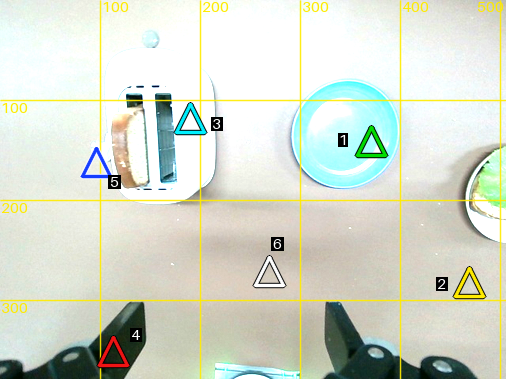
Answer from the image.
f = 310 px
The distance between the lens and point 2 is 64.6 centimetres.
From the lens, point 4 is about 11.8 centimetres away.
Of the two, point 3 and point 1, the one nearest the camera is point 3.
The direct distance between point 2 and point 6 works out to 42.8 centimetres.
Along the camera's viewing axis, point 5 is 61.1 centimetres out.
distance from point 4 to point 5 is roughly 57.3 centimetres
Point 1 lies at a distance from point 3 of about 34.6 centimetres.
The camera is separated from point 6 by 65.0 centimetres.
